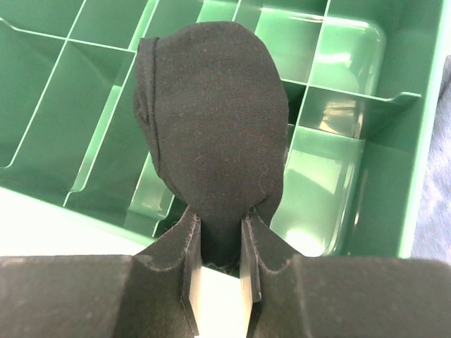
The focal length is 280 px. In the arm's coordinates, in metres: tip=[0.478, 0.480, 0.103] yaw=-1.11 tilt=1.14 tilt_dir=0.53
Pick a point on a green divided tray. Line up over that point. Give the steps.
Green divided tray: pixel (359, 63)
Going straight down, the gripper lands at: (223, 207)
Error right in the picture: about 0.107 m
Error up in the picture: about 0.131 m
Picture right, in the arm's axes = (cos(yaw), sin(yaw)) = (cos(-1.11), sin(-1.11)) = (0.445, -0.896)
Picture up, in the arm's axes = (-sin(yaw), cos(yaw)) = (0.896, 0.445)
Move = error right * picture right + error up * picture up = 0.107 * (0.445, -0.896) + 0.131 * (0.896, 0.445) = (0.165, -0.038) m
New position = tip + move = (0.478, 0.480) + (0.165, -0.038) = (0.643, 0.442) m
Distance to move = sqrt(0.165^2 + (-0.038)^2) = 0.169 m
Lined up before moving (within 0.02 m)? 0.169 >= 0.02, so no
